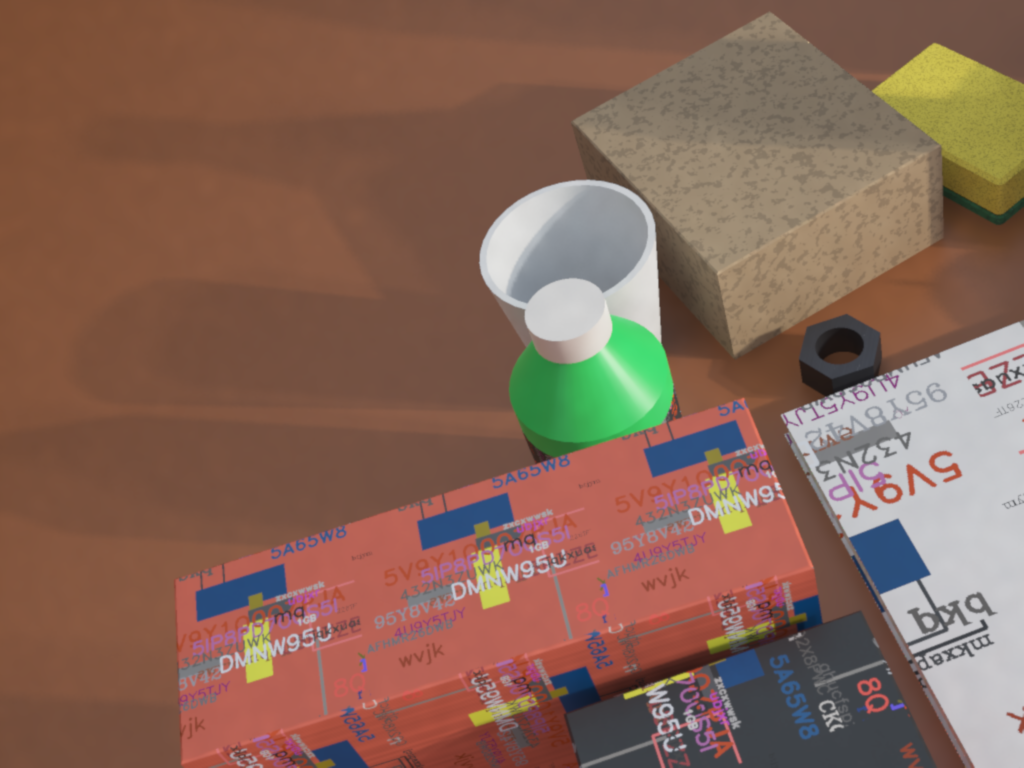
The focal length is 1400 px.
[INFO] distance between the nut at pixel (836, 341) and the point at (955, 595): 141 millimeters
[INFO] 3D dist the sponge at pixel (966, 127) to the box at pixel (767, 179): 108 millimeters
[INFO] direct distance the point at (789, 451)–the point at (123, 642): 308 millimeters
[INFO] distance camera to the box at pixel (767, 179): 624 millimeters
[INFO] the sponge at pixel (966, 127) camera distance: 655 millimeters
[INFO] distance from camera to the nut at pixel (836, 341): 624 millimeters
